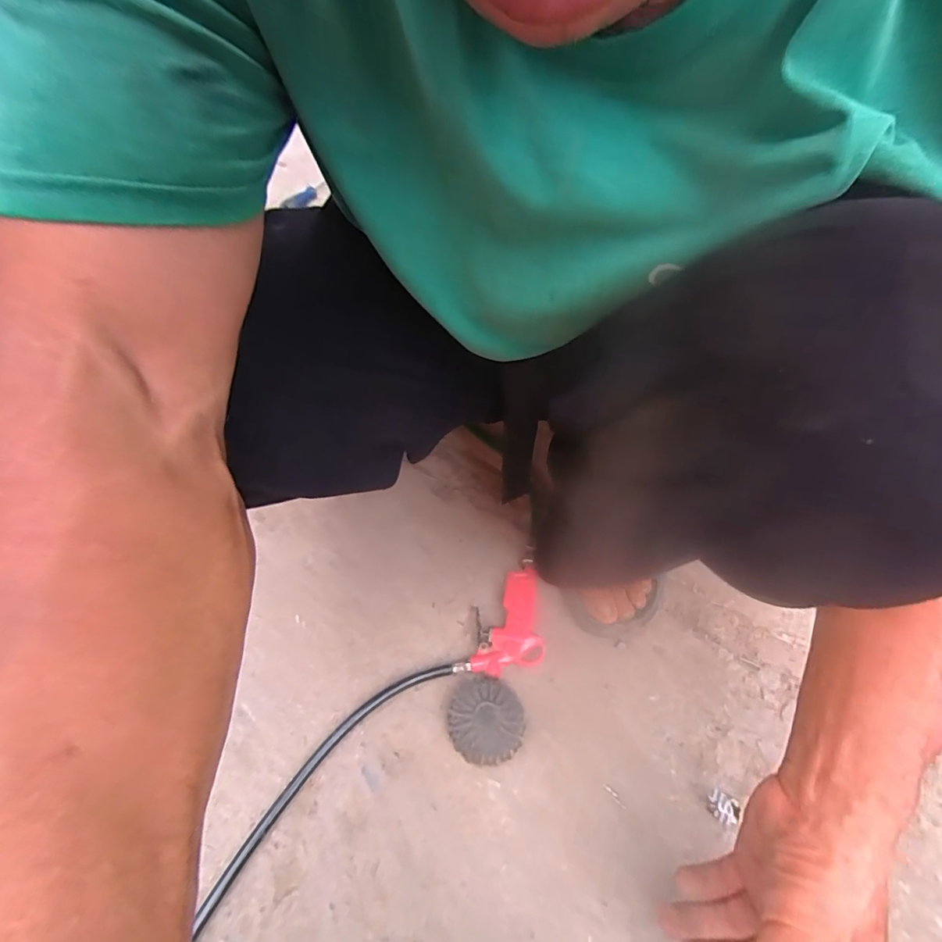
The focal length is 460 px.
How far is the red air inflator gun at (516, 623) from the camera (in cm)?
50.0
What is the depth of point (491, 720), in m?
0.414
